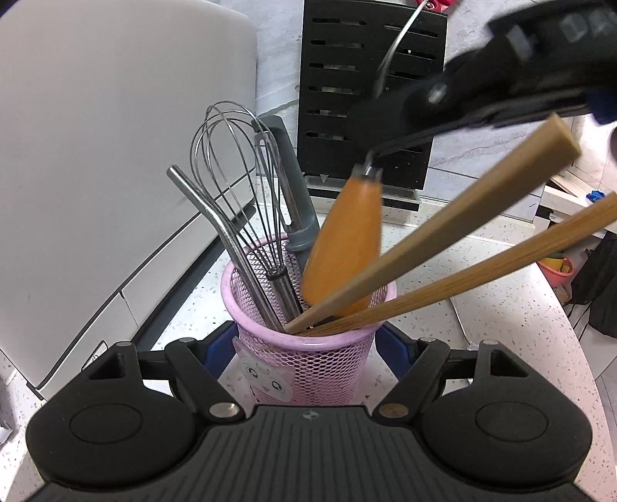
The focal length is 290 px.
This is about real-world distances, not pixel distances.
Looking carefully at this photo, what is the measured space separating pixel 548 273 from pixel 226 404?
1574 millimetres

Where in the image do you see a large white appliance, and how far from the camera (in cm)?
(116, 155), 14.3 cm

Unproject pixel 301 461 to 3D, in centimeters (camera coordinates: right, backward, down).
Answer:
(-0.1, -4.6, 3.9)

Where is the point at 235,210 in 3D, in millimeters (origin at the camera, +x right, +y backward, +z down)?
(-94, -354, -61)

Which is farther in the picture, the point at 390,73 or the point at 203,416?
the point at 390,73

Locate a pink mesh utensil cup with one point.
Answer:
[309, 359]

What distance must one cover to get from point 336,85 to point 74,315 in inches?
12.76

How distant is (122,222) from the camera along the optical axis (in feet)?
0.541

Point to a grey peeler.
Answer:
(293, 193)

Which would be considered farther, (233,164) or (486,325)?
(233,164)

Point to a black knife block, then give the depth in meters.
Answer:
(341, 78), 0.274 meters

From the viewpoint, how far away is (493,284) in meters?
0.295

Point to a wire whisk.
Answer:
(231, 174)

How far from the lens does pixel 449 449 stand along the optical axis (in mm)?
44

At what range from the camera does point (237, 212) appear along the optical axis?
36.8cm

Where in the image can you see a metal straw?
(220, 232)

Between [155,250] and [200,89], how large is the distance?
14.8 cm

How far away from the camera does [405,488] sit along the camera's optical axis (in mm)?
37

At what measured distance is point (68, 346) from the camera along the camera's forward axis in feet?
0.406

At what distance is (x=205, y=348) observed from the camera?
10.2cm

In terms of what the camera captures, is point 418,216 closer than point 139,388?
No

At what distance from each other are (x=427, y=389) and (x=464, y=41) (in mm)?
395

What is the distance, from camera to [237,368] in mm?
200
